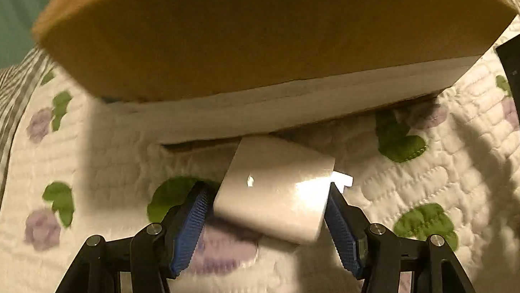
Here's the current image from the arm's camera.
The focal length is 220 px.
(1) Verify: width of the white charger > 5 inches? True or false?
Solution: false
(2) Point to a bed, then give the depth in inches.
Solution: column 433, row 171, 4.3 inches
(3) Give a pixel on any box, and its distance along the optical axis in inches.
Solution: column 272, row 28, 2.0 inches
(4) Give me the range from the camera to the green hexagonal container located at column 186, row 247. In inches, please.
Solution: not found
